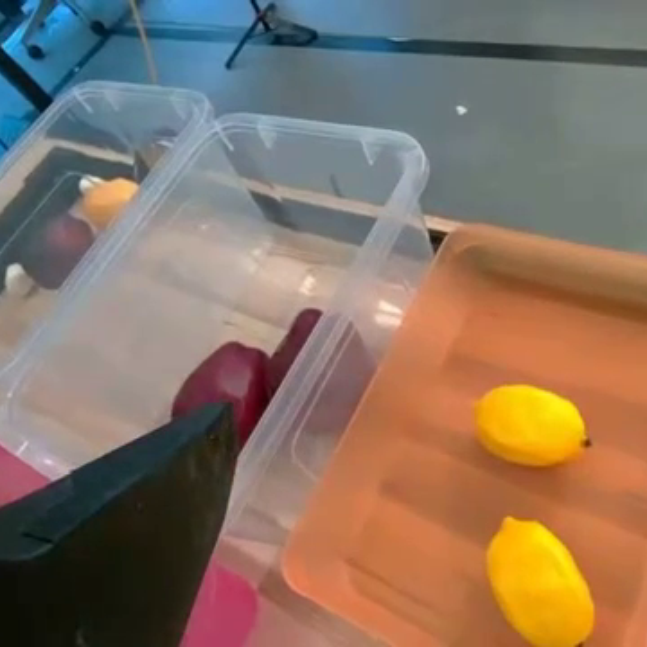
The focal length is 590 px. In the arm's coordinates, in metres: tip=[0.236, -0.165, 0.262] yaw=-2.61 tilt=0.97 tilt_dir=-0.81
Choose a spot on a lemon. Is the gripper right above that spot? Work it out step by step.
Lemon: at (541, 590)
Where the gripper would land: (570, 598)
Offset right in the picture ≈ -0.014 m
Offset up in the picture ≈ 0.005 m
Picture right, in the arm's axes = (cos(yaw), sin(yaw)) = (cos(-2.61), sin(-2.61)) = (-0.862, -0.507)
Picture up, in the arm's axes = (-sin(yaw), cos(yaw)) = (0.507, -0.862)
Move = offset right × picture right + offset up × picture up = -0.014 × (-0.862, -0.507) + 0.005 × (0.507, -0.862) = (0.015, 0.003) m
Goal = tip + move = (0.236, -0.165) + (0.015, 0.003) = (0.251, -0.162) m
Length of the move = √(0.015² + 0.003²) = 0.015 m
Lined up (within 0.02 m)? 0.015 < 0.02, so yes
